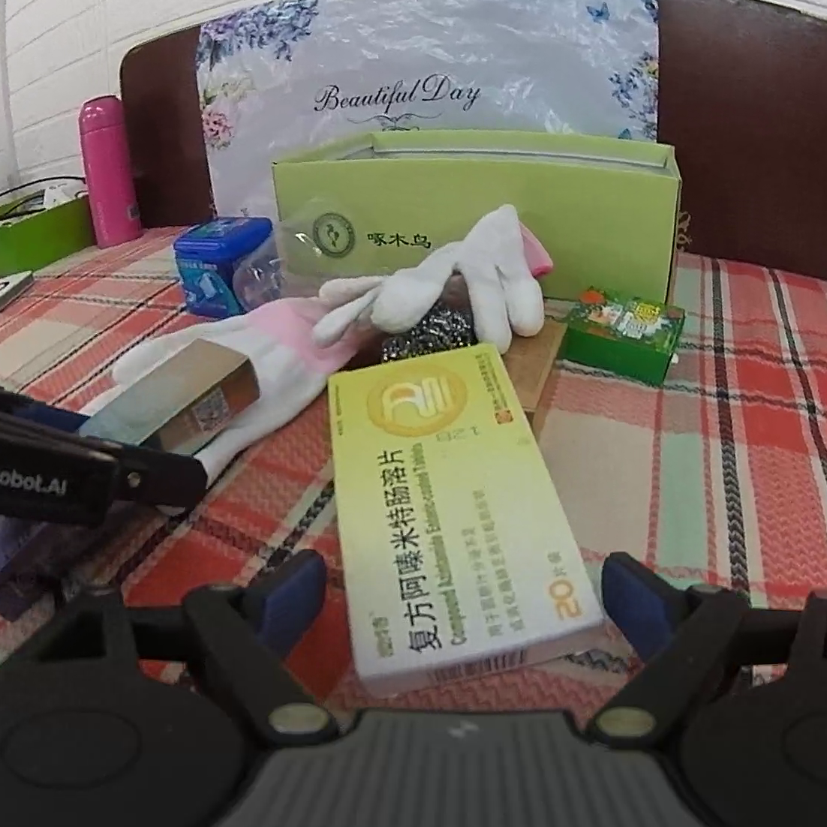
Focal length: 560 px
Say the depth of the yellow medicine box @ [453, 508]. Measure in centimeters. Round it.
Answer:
The depth is 15 centimeters.
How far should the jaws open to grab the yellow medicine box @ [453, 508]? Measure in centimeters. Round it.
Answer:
I'd put it at 6 centimeters.
